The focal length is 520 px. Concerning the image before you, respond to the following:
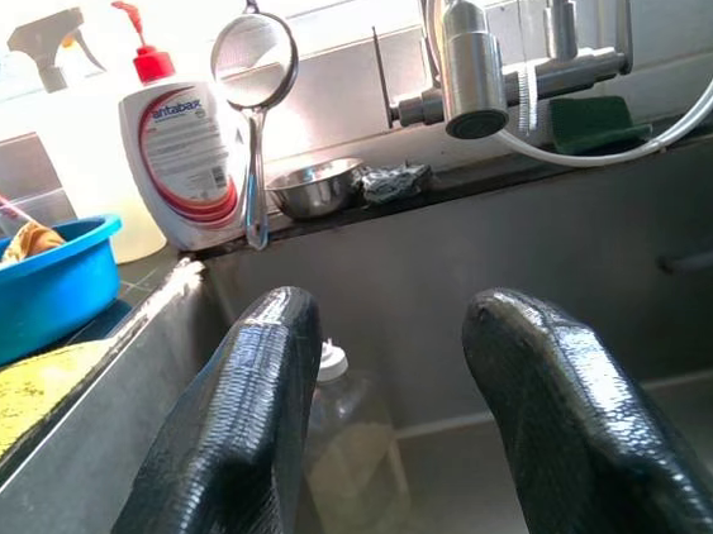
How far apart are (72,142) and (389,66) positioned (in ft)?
0.919

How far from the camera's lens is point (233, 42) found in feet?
1.446

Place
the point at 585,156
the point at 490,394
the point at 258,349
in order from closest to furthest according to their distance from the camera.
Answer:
the point at 258,349
the point at 490,394
the point at 585,156

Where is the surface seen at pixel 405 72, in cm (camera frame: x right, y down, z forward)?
(4.1, -16.0, 42.3)

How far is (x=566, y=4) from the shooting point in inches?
15.22

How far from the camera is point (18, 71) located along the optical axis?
0.469 metres

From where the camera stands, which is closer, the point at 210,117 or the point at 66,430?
the point at 66,430

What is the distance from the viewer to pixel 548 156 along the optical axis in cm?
38.9

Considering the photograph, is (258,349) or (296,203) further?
(296,203)

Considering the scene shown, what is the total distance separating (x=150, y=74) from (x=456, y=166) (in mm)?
269

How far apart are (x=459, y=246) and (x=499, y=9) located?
0.665 feet

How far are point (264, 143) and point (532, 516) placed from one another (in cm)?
44.7

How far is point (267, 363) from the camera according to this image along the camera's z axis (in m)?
0.068

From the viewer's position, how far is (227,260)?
0.443 meters

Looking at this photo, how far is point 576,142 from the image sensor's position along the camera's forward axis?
418mm

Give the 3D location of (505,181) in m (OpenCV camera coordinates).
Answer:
(0.122, -0.069, 0.416)

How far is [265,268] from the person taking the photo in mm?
445

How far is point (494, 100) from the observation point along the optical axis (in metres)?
0.198

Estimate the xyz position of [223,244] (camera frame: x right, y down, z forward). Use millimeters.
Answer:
(-115, -19, 445)

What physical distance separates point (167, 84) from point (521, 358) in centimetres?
40.6

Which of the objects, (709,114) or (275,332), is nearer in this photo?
(275,332)

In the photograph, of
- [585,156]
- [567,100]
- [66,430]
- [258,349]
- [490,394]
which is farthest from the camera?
[567,100]

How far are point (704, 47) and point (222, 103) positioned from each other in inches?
16.15
